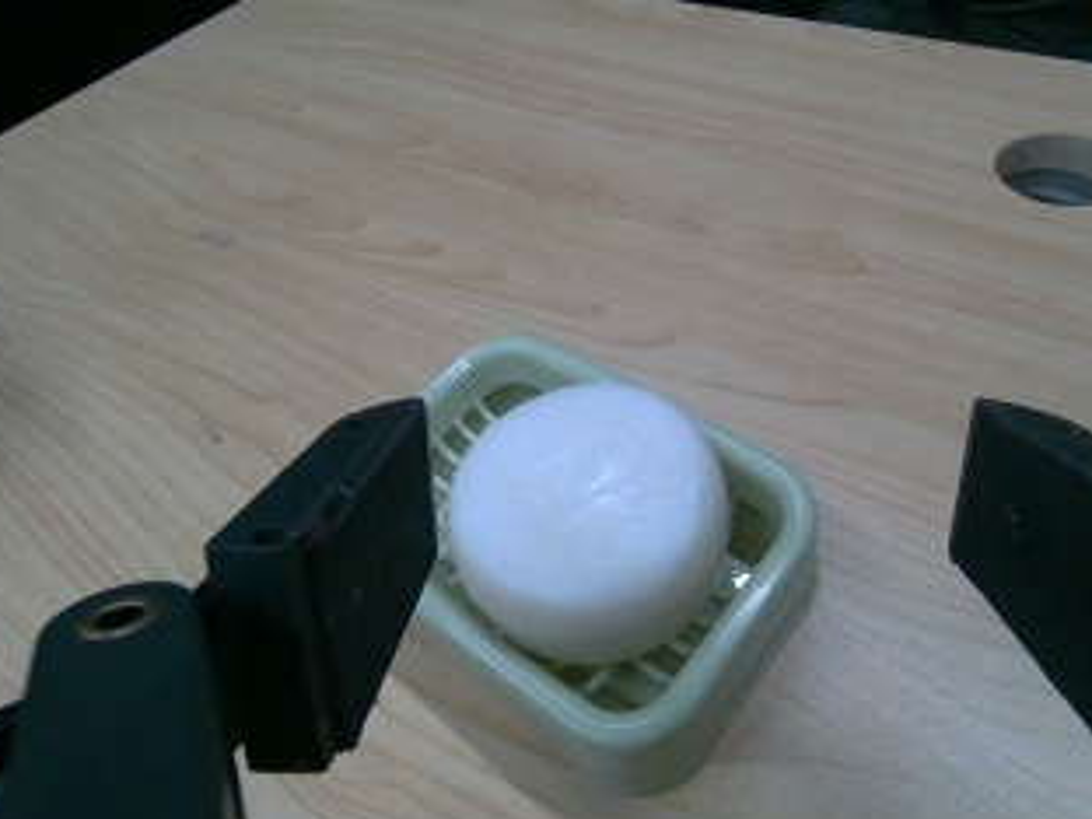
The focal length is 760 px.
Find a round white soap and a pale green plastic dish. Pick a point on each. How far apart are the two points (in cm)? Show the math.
Round white soap: pixel (589, 519), depth ≈ 16.7 cm
Pale green plastic dish: pixel (764, 593), depth ≈ 17.2 cm
Difference across the image ≈ 4.3 cm
Depth difference = 17.2 - 16.7 = 0.5 cm
Straight-line distance = sqrt(difference across the image^2 + depth difference^2) = sqrt(4.3^2 + 0.5^2) = 4.3 cm
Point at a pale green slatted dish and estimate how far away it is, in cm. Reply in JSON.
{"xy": [747, 645], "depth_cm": 17.0}
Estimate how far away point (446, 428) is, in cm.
23.0
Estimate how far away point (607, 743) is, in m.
0.158
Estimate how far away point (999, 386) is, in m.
0.239
